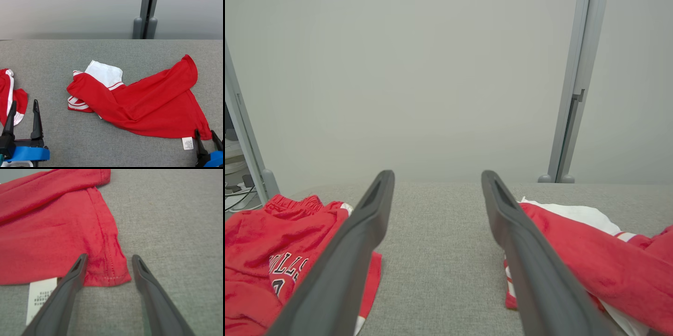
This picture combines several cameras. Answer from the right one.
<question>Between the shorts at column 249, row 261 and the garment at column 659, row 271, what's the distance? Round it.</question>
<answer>38 centimeters</answer>
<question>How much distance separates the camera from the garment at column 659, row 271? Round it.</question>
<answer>19 centimeters</answer>
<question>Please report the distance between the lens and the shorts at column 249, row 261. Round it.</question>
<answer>23 centimeters</answer>
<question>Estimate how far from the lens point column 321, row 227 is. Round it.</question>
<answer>26 centimeters</answer>
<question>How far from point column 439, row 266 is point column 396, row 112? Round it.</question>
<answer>52 centimeters</answer>
